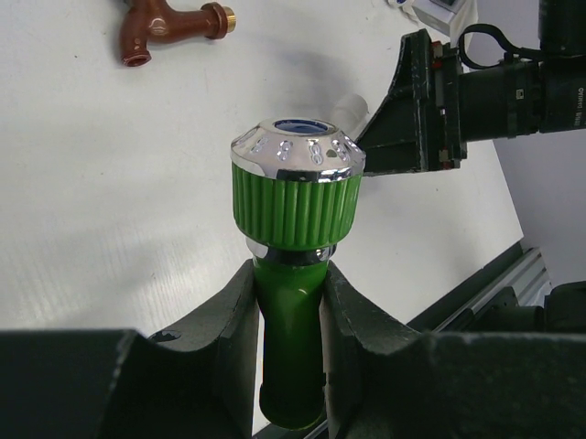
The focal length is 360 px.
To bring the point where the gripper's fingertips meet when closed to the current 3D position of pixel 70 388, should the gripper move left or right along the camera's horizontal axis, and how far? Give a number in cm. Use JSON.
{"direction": "left", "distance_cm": 1.8}

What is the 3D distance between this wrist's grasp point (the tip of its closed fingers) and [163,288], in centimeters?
12.4

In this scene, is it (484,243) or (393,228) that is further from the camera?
(484,243)

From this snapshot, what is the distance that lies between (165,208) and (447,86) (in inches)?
8.92

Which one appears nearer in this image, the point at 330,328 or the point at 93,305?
the point at 330,328

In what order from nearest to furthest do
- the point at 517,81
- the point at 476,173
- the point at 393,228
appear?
the point at 517,81 → the point at 393,228 → the point at 476,173

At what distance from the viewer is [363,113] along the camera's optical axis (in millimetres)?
406

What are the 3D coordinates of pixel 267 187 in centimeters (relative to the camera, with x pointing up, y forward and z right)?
(1.0, 9.5, -0.7)

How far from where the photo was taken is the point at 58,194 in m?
0.210

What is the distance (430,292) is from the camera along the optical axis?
1.432ft

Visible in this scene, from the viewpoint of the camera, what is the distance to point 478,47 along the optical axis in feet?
2.313

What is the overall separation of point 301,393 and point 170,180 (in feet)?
0.618

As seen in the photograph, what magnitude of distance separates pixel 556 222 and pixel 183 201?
724 mm

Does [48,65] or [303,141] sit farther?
[48,65]

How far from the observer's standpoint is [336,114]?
391 millimetres

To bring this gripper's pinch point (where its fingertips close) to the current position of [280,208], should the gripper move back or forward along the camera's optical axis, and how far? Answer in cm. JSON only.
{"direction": "back", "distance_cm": 5.2}

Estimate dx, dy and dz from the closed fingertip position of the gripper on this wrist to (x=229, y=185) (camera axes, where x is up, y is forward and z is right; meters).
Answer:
(0.049, 0.137, -0.051)

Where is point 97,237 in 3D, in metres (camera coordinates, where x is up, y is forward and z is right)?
(-0.008, 0.218, -0.121)

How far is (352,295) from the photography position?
0.103 metres

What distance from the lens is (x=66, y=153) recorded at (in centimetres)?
21.7

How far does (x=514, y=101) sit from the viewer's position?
26.1cm

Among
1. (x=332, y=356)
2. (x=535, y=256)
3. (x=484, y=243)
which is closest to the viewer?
(x=332, y=356)

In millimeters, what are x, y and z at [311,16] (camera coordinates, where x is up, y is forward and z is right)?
(238, 405, 19)

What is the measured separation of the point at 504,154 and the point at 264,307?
760 mm

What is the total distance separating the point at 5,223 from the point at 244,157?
173 millimetres

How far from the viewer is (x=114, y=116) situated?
24.1 centimetres

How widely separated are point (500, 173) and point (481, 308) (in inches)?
12.15
